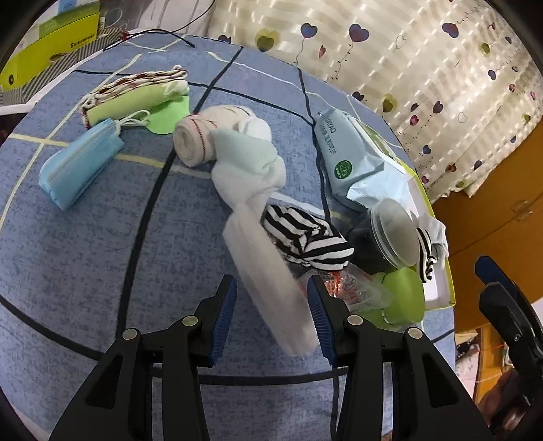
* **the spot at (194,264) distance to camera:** 0.136 meters.
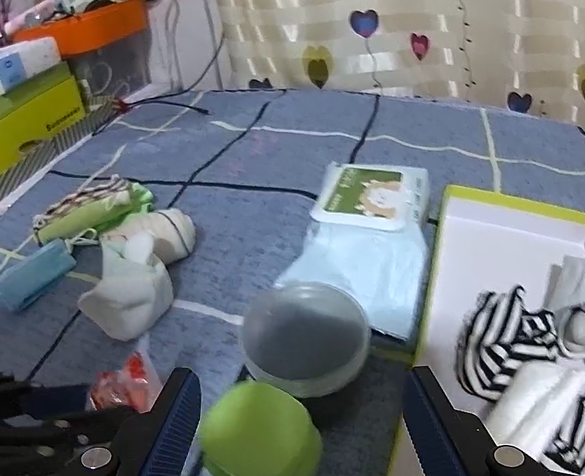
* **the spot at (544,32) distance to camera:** 0.515 meters.
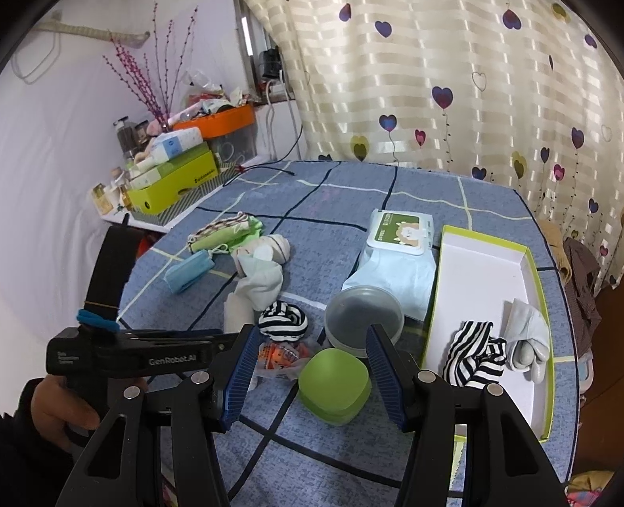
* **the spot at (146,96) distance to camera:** 0.690 meters.
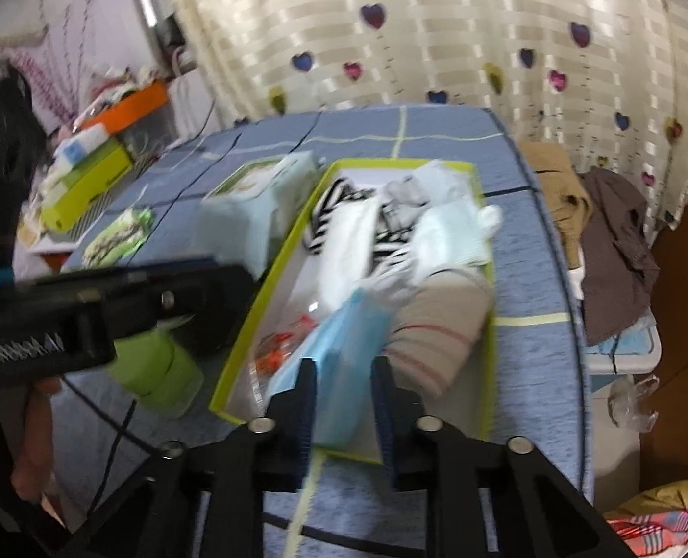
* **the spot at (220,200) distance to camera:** 0.235 meters.
